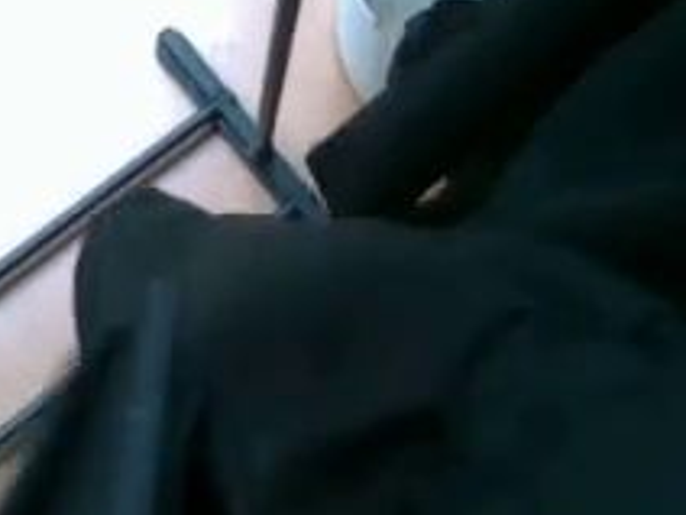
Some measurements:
Query: How distant is pixel (21, 403) from pixel (163, 8) in feet?
Result: 2 ft
Query: 9 ft — is pixel (21, 403) closer than that to the camera?
Result: yes
Query: In this picture, how far from the camera is pixel (309, 14) in feet?
Result: 5 ft
